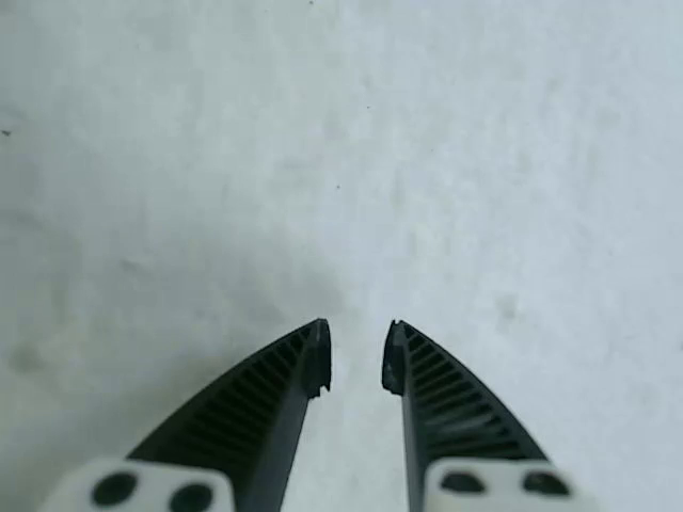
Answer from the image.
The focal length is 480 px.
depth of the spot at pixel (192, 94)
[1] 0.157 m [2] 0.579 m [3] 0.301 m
1

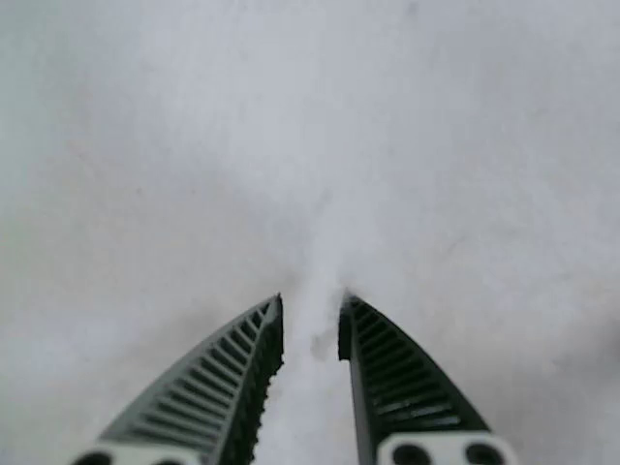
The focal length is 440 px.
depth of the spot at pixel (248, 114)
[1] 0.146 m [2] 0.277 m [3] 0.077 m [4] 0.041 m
1

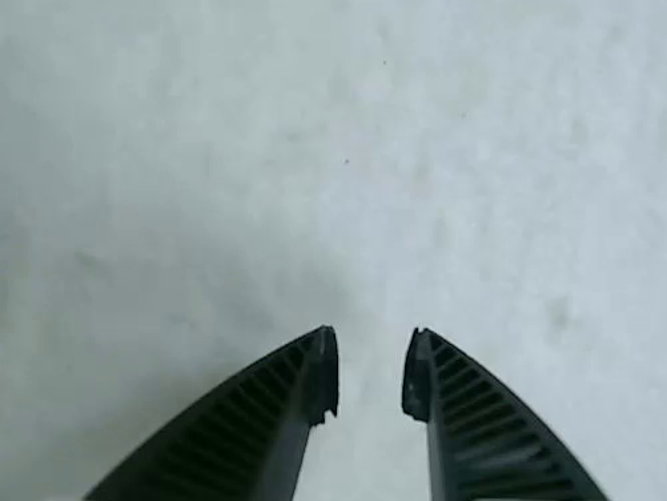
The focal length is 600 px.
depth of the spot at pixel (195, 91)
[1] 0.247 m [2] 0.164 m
2

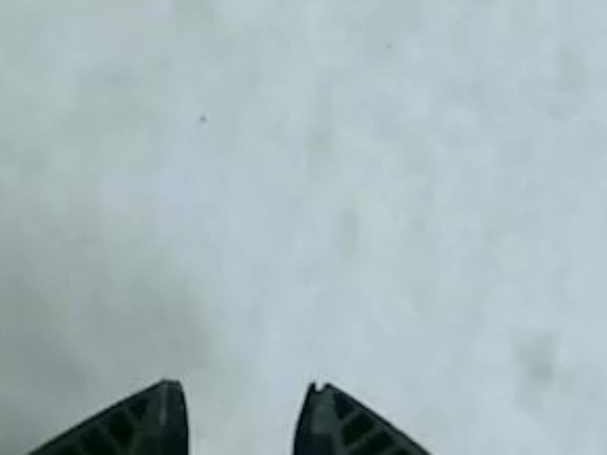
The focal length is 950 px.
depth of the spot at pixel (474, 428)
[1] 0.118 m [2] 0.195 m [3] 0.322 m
2

